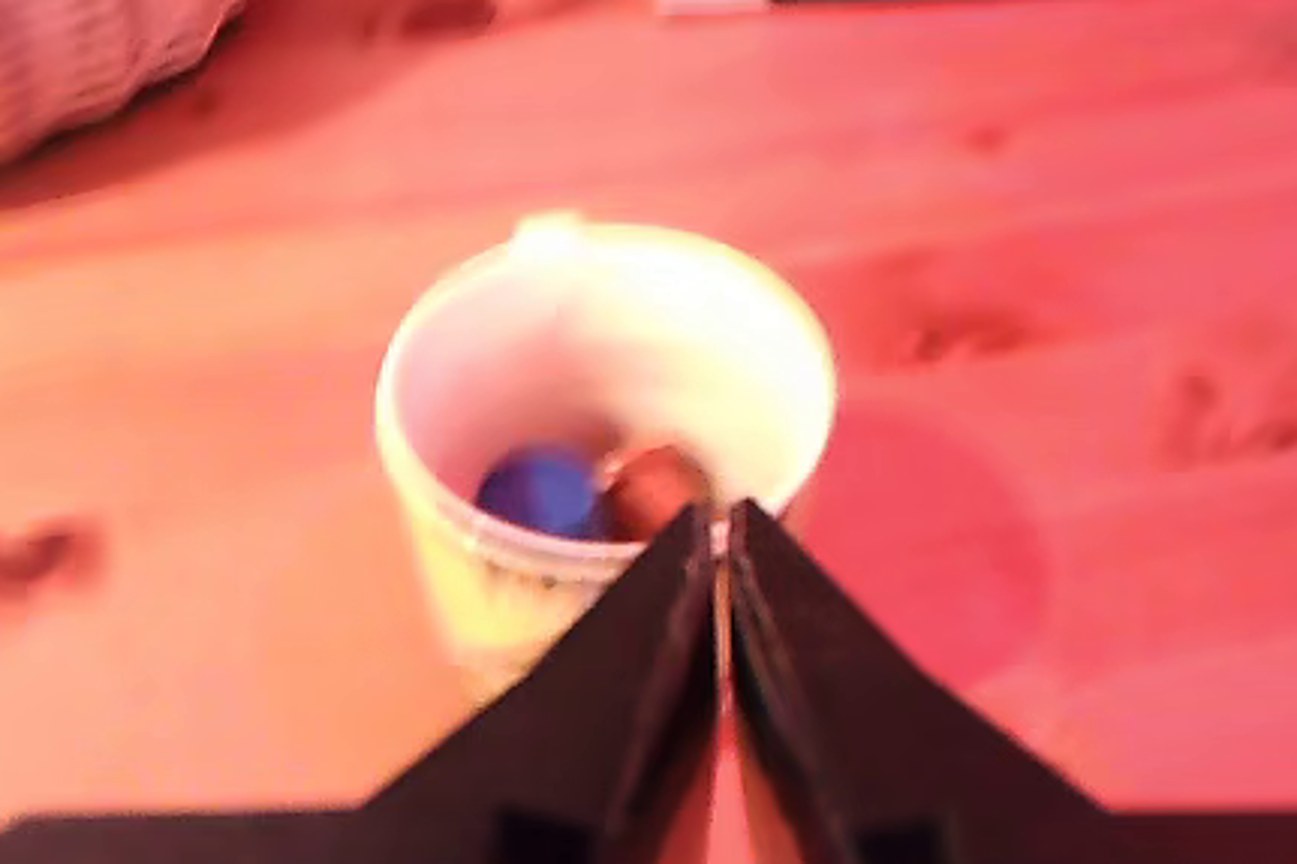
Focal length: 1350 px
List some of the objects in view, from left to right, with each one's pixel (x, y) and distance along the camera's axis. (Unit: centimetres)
1. blue ball: [546, 489], 26.5 cm
2. white paper cup: [570, 332], 28.6 cm
3. brown ball: [645, 489], 28.4 cm

